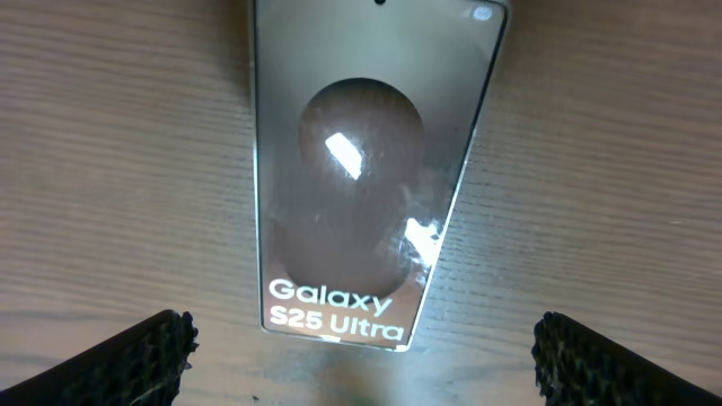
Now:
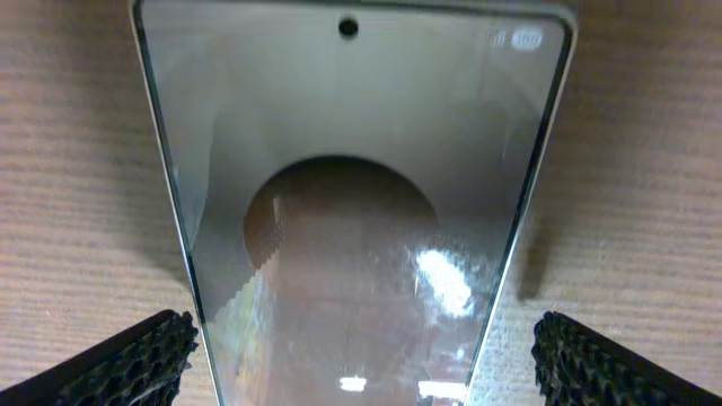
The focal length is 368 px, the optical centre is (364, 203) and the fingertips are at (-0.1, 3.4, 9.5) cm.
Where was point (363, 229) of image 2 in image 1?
[375, 132]
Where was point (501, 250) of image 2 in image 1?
[461, 154]
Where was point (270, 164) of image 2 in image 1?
[318, 84]
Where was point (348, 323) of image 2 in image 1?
[357, 202]
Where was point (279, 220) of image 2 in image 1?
[321, 125]
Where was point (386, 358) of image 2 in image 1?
[381, 230]
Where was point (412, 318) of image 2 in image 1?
[400, 199]
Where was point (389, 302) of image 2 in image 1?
[387, 188]
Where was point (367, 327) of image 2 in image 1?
[370, 205]
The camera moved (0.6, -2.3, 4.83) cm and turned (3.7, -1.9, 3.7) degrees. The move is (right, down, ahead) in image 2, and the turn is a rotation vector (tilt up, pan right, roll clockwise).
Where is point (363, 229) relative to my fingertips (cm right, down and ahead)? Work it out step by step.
In image 1: (375, 132)
Lens distortion: small
Without the rotation = (375, 132) rotated by (-3.7, 1.9, -3.7) degrees = (383, 155)
Shift in y = 155 - 229 = -74 px
Pixels from centre = 155 - 203 = -48 px
Depth = (focal length * move down - pixels from centre * move ahead) / shift = (368 * (-2.3) - (-48) * 4.83) / (-74) = (-846.4 - (-231.84)) / (-74) = -614.56 / (-74) = 8.3 cm
Right of the camera = (x - centre x) * depth / focal length = (363 - 364) * 8.3 / 368 = 0.0 cm
Down from the camera = (y - centre y) * depth / focal length = (229 - 203) * 8.3 / 368 = 0.6 cm
Offset = (right, down, depth) - fingertips = (0.0, 0.6, 8.3) - (-0.1, 3.4, 9.5) = (0.1, -2.8, -1.2) cm
Is that point where the fingertips would close? no
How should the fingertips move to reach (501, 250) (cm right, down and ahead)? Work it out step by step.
In image 1: (461, 154)
Lens distortion: small
Without the rotation = (461, 154) rotated by (-3.7, 1.9, -3.7) degrees = (471, 171)
Shift in y = 171 - 250 = -79 px
Pixels from centre = 171 - 203 = -32 px
Depth = (focal length * move down - pixels from centre * move ahead) / shift = (368 * (-2.3) - (-32) * 4.83) / (-79) = (-846.4 - (-154.56)) / (-79) = -691.84 / (-79) = 8.8 cm
Right of the camera = (x - centre x) * depth / focal length = (501 - 364) * 8.8 / 368 = 3.3 cm
Down from the camera = (y - centre y) * depth / focal length = (250 - 203) * 8.8 / 368 = 1.1 cm
Offset = (right, down, depth) - fingertips = (3.3, 1.1, 8.8) - (-0.1, 3.4, 9.5) = (3.4, -2.3, -0.7) cm
Is that point where the fingertips would close? no
